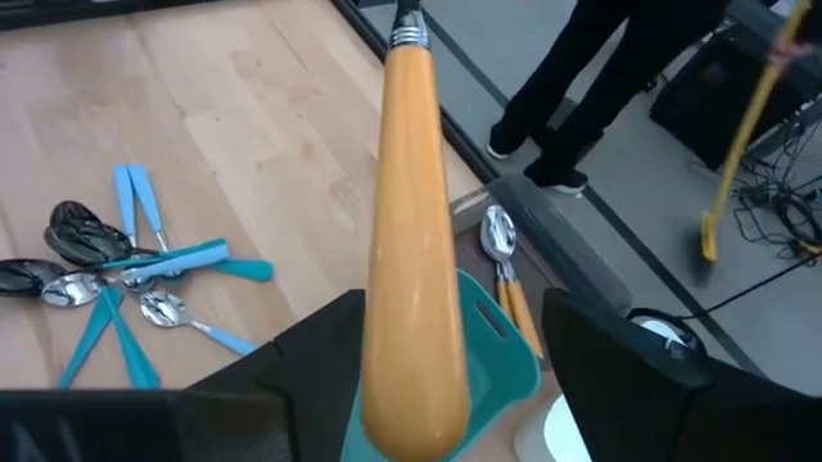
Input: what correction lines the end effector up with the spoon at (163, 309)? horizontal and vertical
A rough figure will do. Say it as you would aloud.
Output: Two hundred forty-five millimetres left / one hundred forty-seven millimetres down.
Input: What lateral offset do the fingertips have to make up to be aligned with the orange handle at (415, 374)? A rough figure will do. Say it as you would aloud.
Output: Ten millimetres left.
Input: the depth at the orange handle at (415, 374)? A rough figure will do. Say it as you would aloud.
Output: Sixty-nine millimetres.
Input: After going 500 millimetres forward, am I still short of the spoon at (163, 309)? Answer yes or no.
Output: No.
